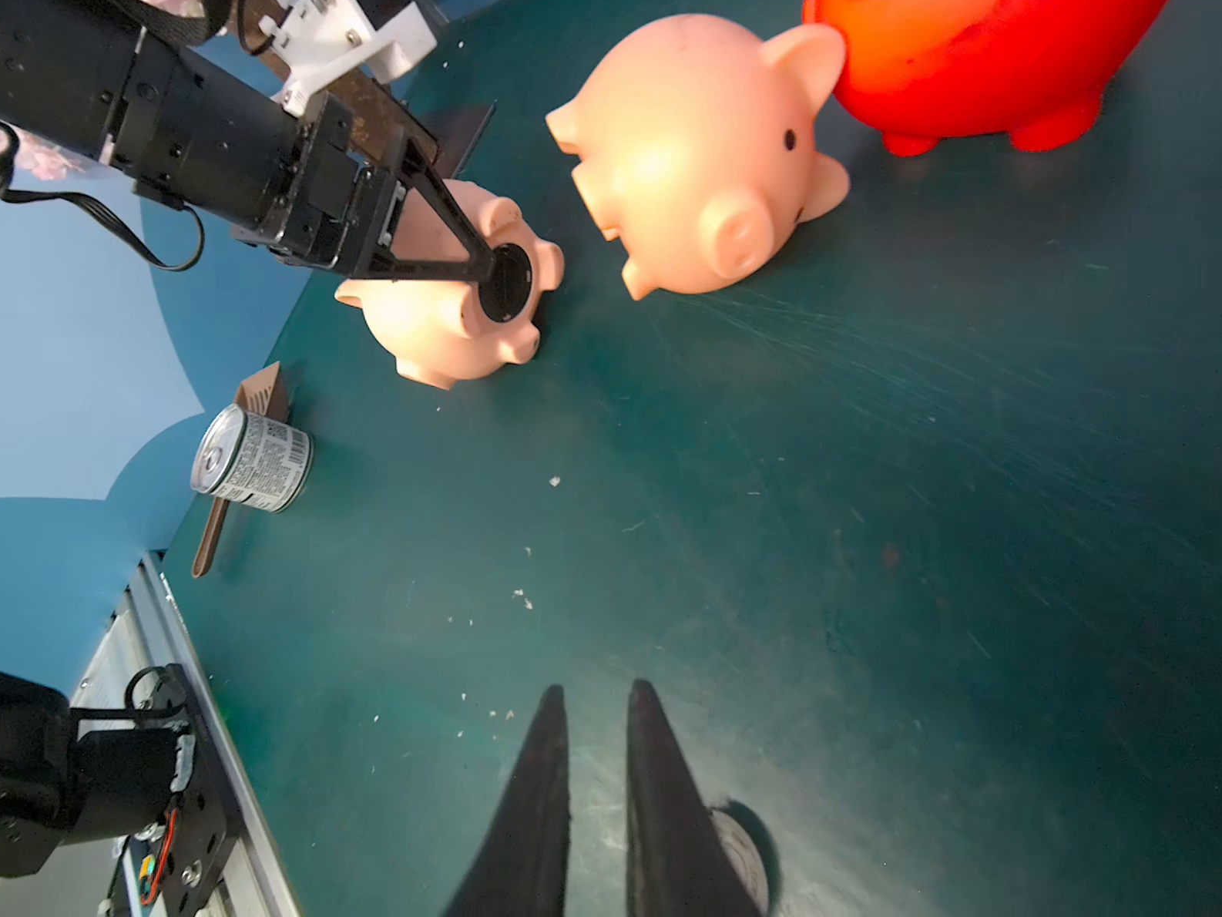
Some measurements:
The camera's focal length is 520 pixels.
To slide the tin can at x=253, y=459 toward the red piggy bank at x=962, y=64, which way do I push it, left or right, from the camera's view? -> right
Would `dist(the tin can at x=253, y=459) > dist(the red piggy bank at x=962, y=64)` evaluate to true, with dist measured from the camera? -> yes
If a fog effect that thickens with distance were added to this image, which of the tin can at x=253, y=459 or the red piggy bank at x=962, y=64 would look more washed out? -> the tin can
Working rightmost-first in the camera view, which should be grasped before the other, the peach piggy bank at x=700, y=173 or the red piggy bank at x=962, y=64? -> the red piggy bank
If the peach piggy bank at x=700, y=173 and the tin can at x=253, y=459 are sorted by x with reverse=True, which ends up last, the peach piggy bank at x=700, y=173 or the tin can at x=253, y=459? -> the tin can
